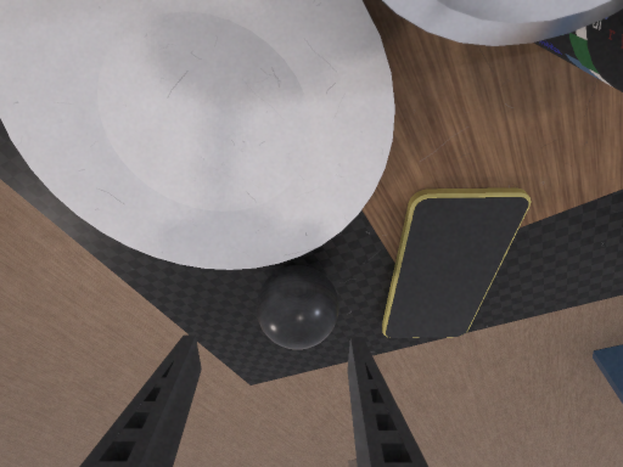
The phone lies roughly 16.9cm from the fingertips.
The plate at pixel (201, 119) lies roughly 12.5cm from the fingertips.
The spot at pixel (583, 89) lies roughly 19.5cm from the fingertips.
The spot at pixel (503, 60) lies roughly 16.7cm from the fingertips.
The spot at pixel (125, 234) lies roughly 14.8cm from the fingertips.
